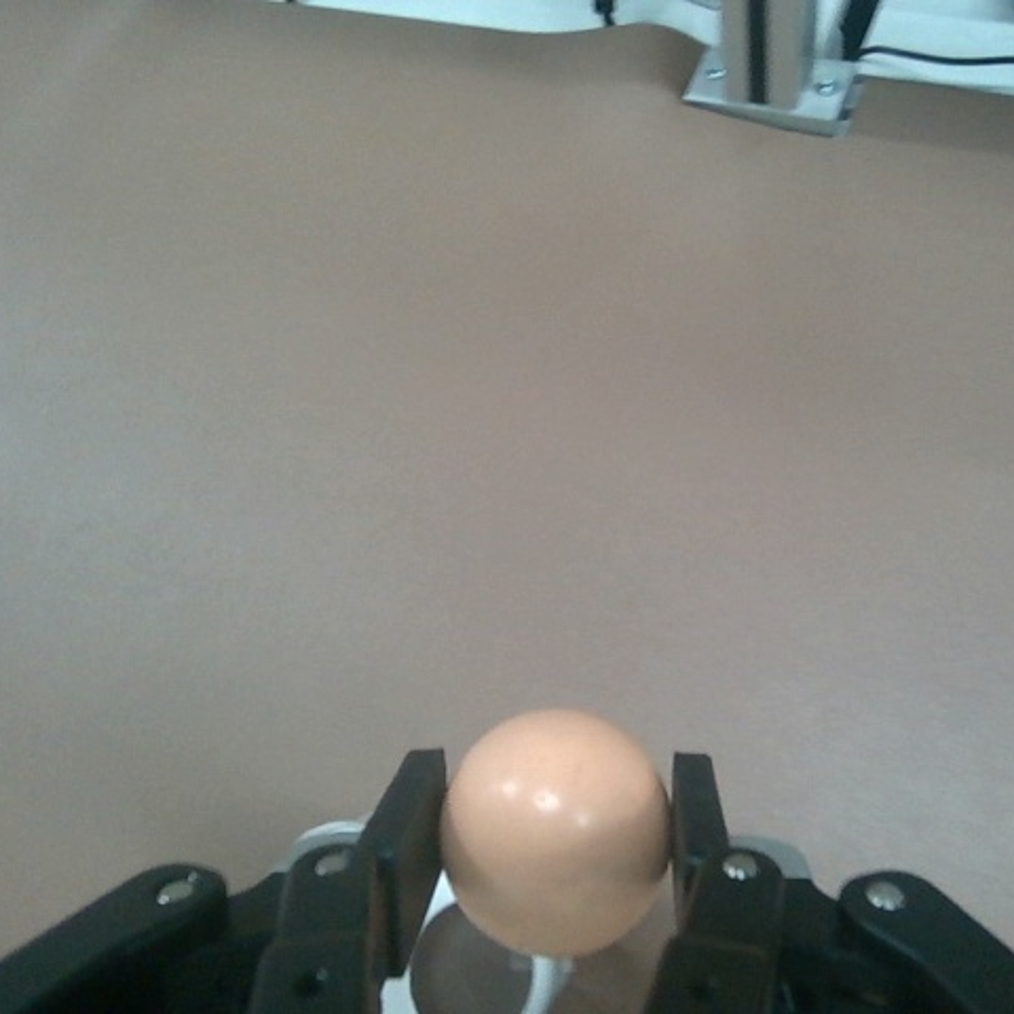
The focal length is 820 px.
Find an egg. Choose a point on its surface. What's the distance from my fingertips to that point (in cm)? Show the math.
Where the fingertips would meet: pixel (564, 807), depth ~ 16.4 cm
Egg: pixel (554, 822), depth ~ 13.9 cm
Forward = object depth - fingertip depth = 13.9 - 16.4 = -2.5 cm
Right of the fingertips ~ 0.0 cm
Down from the fingertips ~ -0.7 cm
Distance = sqrt(forward**2 + right**2 + down**2) = sqrt((-2.5)**2 + 0.0**2 + (-0.7)**2) = 2.6 cm
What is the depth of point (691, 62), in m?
0.447
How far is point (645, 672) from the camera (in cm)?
31.6
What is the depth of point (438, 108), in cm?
46.6
